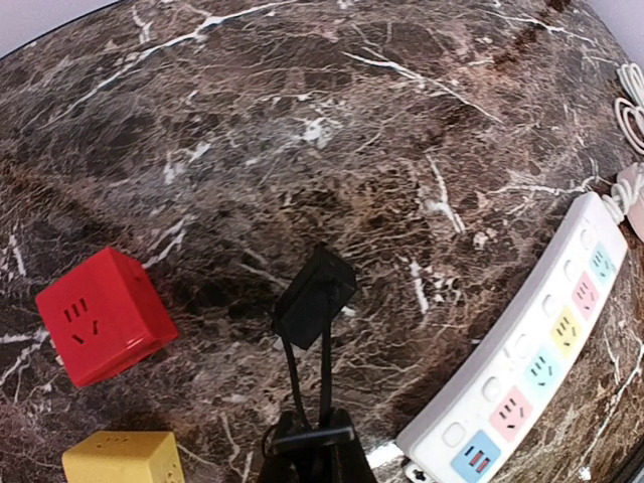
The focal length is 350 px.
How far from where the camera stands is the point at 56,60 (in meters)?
0.249

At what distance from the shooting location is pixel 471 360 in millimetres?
227

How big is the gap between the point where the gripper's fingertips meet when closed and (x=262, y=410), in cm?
13.9

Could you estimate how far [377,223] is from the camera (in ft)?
0.828

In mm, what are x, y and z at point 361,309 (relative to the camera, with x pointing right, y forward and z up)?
(34, 237, -46)

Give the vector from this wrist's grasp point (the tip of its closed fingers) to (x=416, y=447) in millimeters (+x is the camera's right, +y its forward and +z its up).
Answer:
(64, 98, -78)

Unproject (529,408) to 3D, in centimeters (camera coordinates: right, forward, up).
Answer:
(16.4, 20.6, -12.5)

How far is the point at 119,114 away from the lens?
245 mm

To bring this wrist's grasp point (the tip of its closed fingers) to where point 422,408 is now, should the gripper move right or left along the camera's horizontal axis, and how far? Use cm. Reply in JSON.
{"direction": "right", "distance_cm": 7.8}

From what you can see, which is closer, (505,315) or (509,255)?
(505,315)

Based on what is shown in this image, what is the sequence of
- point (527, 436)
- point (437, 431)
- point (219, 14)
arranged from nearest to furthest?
point (437, 431) → point (527, 436) → point (219, 14)

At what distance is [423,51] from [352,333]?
278 millimetres

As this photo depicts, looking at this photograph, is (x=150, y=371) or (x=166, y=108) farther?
(x=166, y=108)

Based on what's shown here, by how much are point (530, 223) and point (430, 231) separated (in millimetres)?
111

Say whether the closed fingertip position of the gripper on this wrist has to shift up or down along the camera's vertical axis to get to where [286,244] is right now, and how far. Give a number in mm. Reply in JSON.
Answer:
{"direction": "up", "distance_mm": 53}

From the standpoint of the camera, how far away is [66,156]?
231 millimetres

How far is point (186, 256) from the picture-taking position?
0.750ft

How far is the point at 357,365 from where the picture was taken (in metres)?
0.227

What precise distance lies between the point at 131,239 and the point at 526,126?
382 mm

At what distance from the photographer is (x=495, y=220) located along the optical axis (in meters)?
0.268

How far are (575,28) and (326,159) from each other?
53.6cm

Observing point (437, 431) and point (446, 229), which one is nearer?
point (437, 431)

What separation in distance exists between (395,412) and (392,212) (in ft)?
0.485

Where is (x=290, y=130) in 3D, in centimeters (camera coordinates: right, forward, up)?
(-1.8, 26.0, 8.8)

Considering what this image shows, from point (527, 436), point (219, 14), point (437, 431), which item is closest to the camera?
point (437, 431)

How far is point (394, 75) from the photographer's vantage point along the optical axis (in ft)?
0.944

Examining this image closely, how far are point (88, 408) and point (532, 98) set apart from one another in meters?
0.515
